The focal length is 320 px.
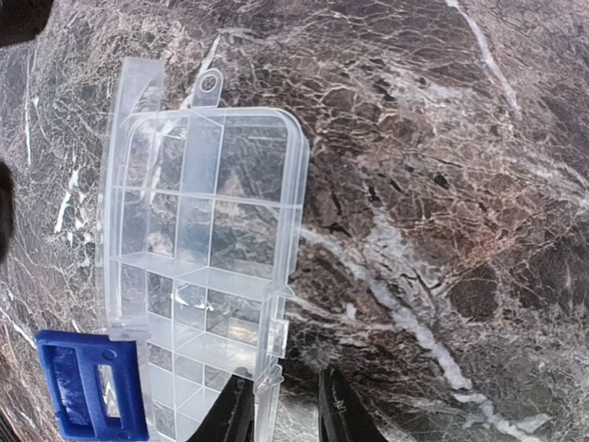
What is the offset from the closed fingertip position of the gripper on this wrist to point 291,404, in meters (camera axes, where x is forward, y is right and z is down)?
(0.007, 0.002, 0.014)

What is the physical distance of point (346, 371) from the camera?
9.4 centimetres

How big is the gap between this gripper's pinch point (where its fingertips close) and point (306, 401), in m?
0.014

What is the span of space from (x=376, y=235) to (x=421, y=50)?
0.060 metres

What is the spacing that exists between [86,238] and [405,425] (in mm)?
155

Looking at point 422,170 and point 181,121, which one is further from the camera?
point 181,121

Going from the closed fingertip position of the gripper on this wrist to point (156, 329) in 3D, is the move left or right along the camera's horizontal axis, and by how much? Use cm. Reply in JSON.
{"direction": "left", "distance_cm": 5.2}

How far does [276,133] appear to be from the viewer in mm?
97

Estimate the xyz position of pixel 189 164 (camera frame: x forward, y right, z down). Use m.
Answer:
(0.107, -0.034, -0.020)

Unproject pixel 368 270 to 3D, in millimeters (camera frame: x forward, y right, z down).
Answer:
(91, 25, 14)

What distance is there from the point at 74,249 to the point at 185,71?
0.334 feet

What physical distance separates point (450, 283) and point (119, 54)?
0.165 m

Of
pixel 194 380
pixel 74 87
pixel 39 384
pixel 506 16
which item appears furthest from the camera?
pixel 39 384

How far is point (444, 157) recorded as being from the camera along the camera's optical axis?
8.2 cm

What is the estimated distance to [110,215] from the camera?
0.117m

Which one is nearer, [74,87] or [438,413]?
[438,413]

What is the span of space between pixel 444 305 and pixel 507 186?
0.040 m

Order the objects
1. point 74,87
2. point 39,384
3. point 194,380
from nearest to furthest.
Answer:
point 194,380, point 74,87, point 39,384

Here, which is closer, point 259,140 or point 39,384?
point 259,140

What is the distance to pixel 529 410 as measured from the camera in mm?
73

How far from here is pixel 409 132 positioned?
0.280 feet

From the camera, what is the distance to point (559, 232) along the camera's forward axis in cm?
7.1

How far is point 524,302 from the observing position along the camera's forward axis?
0.075m

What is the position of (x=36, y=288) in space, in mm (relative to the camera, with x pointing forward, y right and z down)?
(151, -155, 42)

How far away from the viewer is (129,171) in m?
0.116

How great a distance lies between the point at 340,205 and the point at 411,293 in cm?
3.4

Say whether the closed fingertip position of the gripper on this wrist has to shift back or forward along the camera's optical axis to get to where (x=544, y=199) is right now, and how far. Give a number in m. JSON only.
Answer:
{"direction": "back", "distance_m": 0.021}
